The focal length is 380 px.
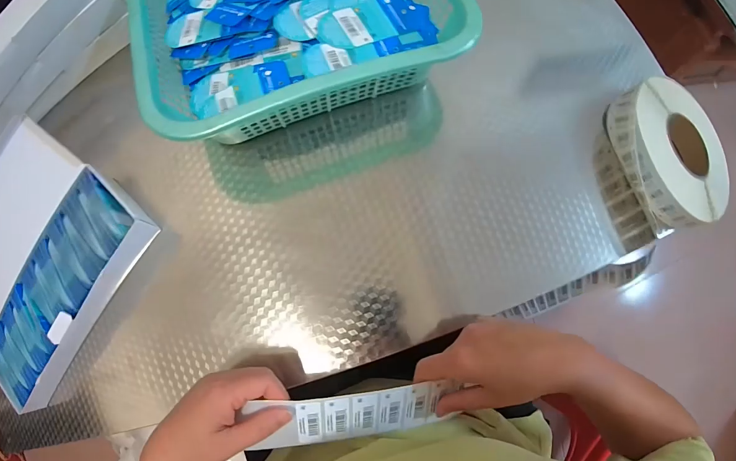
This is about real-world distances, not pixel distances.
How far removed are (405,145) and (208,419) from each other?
1.187 ft

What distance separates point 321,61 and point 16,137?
0.323 m

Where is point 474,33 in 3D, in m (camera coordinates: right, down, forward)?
(0.092, -0.165, 0.279)

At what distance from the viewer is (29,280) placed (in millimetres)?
282

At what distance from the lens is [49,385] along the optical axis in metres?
0.286

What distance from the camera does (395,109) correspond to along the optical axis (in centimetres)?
39.9

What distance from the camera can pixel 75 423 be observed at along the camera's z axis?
29.7 centimetres

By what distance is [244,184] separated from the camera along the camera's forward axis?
0.423 m

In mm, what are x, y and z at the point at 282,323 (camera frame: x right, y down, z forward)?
(-1384, 1501, 5956)

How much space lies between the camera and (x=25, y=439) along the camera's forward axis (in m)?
0.285

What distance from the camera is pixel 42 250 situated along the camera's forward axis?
0.948 ft

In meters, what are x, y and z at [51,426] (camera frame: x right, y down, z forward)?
(-0.379, 0.225, 0.293)

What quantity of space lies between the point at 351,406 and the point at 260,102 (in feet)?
0.792

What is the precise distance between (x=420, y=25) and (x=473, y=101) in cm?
159.2

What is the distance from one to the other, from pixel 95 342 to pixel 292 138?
0.306 meters

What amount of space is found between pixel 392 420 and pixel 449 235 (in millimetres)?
1705

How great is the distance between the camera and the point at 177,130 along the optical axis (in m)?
0.259

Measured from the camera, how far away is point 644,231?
366 millimetres
